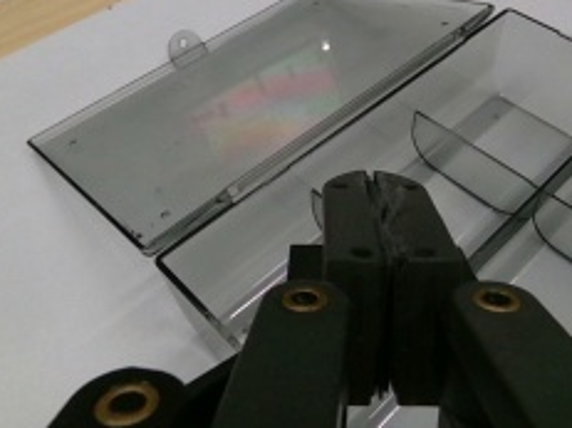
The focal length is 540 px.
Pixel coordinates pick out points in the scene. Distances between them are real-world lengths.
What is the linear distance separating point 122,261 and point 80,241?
0.022 m

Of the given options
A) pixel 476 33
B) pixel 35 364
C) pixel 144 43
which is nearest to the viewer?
pixel 35 364

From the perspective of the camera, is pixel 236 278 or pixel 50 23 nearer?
pixel 236 278

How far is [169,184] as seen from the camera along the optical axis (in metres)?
0.238

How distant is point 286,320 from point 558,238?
0.163 meters

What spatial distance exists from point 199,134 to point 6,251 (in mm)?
93

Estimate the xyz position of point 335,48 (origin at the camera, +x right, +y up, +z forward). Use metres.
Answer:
(0.027, 0.088, 0.284)

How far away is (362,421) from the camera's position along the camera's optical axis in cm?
16.9

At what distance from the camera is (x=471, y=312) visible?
0.070 m

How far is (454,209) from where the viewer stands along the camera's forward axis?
217 mm

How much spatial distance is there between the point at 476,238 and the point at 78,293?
15.5 cm

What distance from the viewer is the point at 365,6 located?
0.306 m

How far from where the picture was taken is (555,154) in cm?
23.1

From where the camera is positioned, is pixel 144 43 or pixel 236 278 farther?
pixel 144 43

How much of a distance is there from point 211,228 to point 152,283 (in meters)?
0.052

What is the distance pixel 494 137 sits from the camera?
0.240m

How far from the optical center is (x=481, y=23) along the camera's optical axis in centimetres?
22.0

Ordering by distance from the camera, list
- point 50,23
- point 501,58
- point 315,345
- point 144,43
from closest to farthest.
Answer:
point 315,345 < point 501,58 < point 144,43 < point 50,23

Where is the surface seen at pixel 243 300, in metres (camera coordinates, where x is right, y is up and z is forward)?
(-0.015, -0.032, 0.200)

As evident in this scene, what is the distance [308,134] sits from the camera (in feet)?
0.609

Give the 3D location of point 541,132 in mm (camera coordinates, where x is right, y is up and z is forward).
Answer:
(118, 38, 240)

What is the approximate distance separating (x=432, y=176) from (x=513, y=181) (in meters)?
0.039
